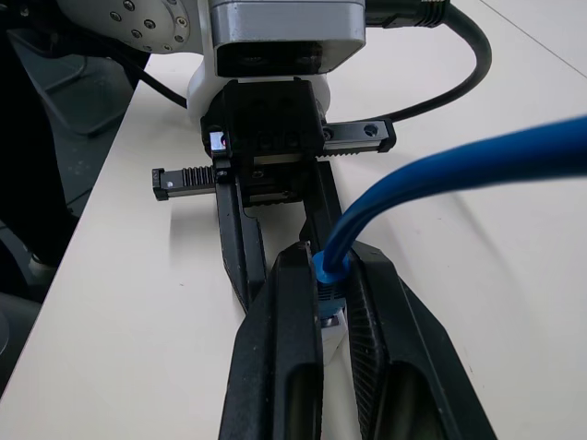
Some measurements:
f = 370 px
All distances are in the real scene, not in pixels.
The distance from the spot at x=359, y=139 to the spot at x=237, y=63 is 59 mm.
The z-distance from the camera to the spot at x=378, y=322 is 65 mm.
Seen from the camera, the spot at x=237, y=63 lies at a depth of 106 mm.
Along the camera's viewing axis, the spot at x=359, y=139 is 144 mm out.
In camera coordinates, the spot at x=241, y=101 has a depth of 129 mm.
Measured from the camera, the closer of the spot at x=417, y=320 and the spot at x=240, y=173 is the spot at x=417, y=320.
